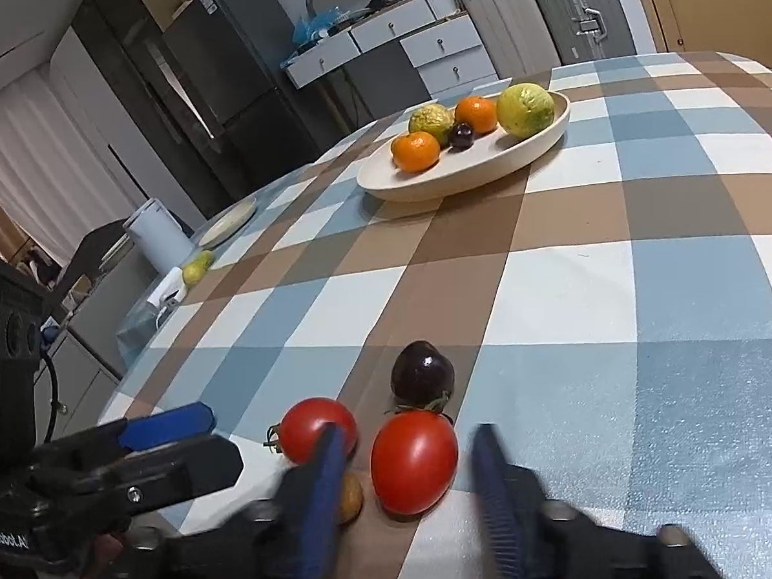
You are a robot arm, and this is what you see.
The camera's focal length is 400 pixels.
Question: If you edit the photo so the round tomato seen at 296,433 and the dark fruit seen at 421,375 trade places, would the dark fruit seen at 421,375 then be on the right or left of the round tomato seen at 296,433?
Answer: Left.

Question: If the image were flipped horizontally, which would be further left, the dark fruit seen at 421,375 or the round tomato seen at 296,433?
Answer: The dark fruit.

